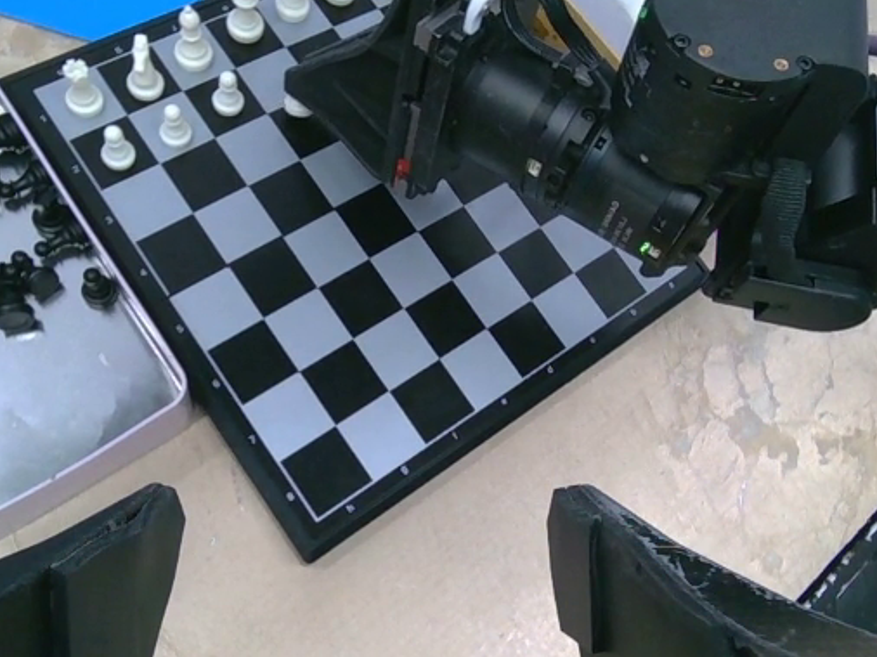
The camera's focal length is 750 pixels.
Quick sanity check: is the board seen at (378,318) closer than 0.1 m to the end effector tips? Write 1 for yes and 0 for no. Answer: 0
